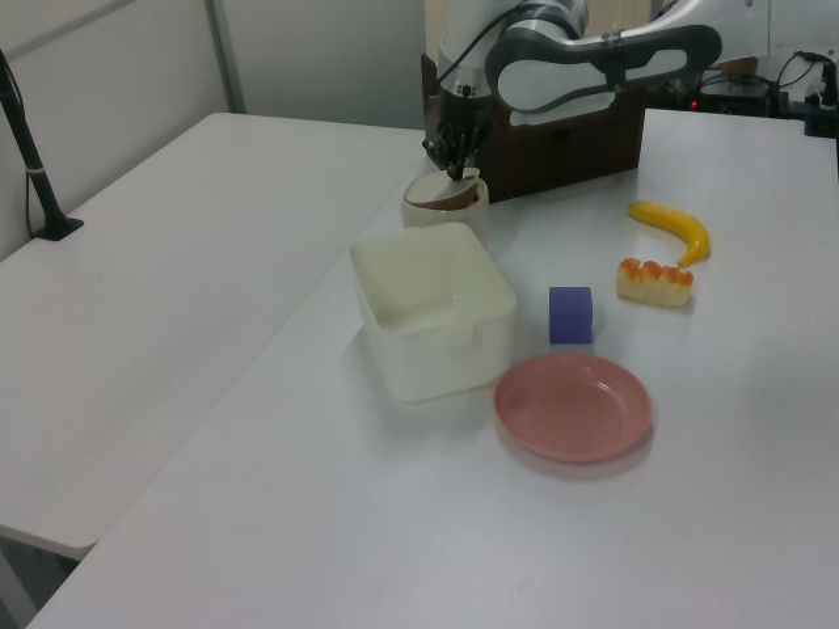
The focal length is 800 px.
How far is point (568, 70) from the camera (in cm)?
90.9
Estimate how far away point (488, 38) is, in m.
0.999
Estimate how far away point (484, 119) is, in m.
1.124
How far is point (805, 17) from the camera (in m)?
0.840
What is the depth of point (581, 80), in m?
0.916
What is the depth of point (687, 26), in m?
0.864
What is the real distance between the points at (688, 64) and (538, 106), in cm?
17.3
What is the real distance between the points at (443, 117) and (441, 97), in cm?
2.7
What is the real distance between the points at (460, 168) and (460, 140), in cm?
7.3
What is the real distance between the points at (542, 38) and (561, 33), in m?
0.036
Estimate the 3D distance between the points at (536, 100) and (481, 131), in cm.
26.6
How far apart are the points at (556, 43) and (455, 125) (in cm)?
23.7
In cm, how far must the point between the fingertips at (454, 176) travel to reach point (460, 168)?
2.6
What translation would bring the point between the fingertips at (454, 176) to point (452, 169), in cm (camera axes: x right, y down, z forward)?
-0.3, -0.5, -2.8
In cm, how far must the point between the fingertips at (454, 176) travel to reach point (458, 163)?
4.6
